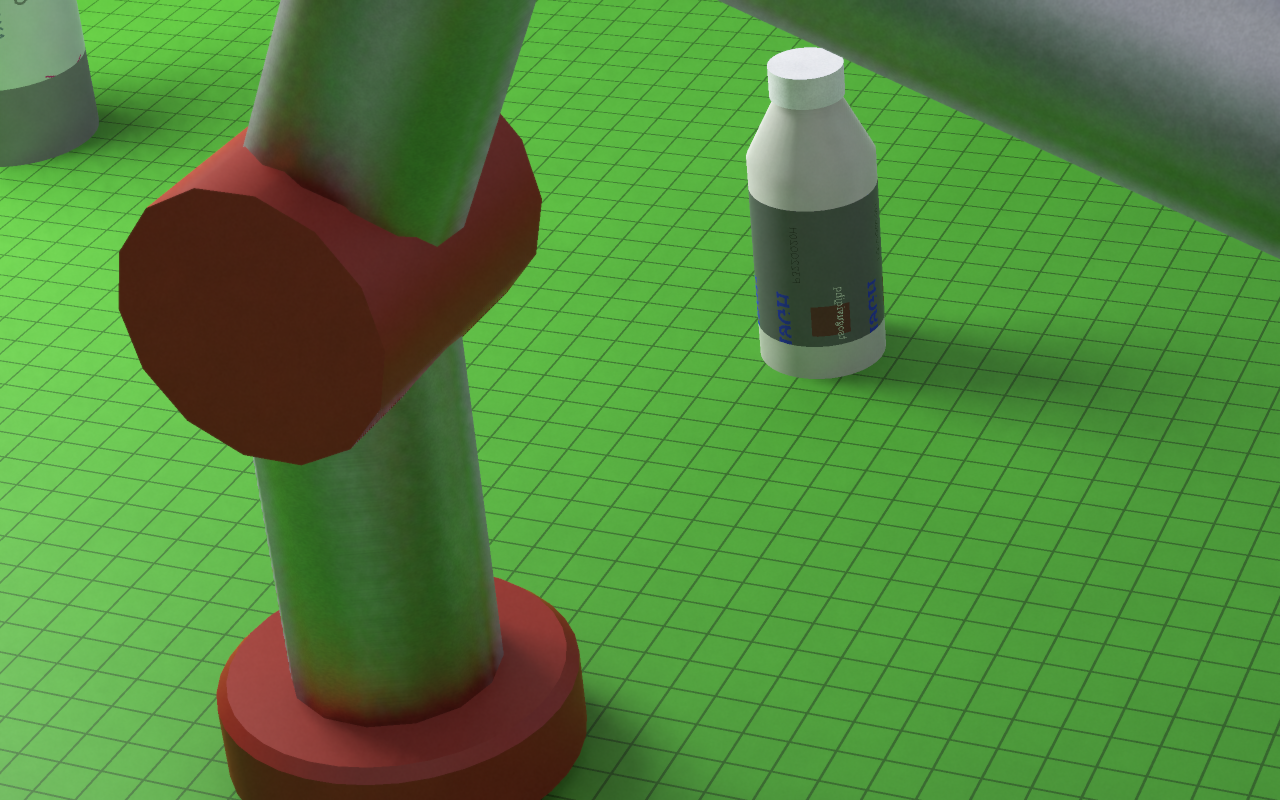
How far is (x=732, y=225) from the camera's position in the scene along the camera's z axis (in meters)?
1.38

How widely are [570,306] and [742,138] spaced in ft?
0.56

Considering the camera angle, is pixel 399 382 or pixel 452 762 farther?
pixel 452 762

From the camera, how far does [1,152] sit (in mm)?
1494

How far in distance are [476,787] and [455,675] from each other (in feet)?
0.12

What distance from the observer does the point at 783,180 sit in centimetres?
121.5

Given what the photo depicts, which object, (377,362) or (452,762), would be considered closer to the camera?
(377,362)

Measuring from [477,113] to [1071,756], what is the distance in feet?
1.00

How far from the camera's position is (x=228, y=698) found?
3.406ft

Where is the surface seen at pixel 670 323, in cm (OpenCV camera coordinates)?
(1.3, -3.2, 130.7)

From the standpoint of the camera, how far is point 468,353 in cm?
130.0

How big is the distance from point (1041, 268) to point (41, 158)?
49.7cm

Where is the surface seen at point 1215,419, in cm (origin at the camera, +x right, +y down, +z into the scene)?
(22.3, 0.8, 120.4)

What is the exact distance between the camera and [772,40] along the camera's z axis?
5.084 ft

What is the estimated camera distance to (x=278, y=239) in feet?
2.98

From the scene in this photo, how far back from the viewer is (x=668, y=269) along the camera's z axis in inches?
53.12

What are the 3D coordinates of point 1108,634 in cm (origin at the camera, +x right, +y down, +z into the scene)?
(16.4, 8.2, 108.7)

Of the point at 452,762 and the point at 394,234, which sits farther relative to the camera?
the point at 452,762

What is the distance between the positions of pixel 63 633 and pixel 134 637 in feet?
0.09

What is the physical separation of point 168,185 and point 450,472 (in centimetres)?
52.1

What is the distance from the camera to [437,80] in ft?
2.90
